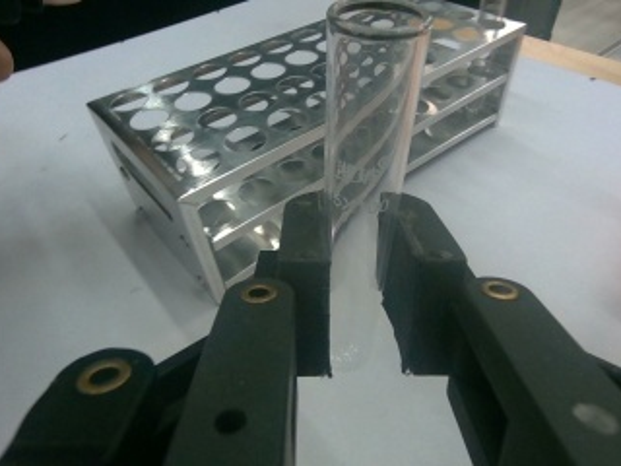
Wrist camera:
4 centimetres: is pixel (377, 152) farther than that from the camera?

yes

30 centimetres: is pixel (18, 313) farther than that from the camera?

no

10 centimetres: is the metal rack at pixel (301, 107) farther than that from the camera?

yes

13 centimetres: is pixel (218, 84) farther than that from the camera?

yes

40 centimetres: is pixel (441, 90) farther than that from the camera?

no

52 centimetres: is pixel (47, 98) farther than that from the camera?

no

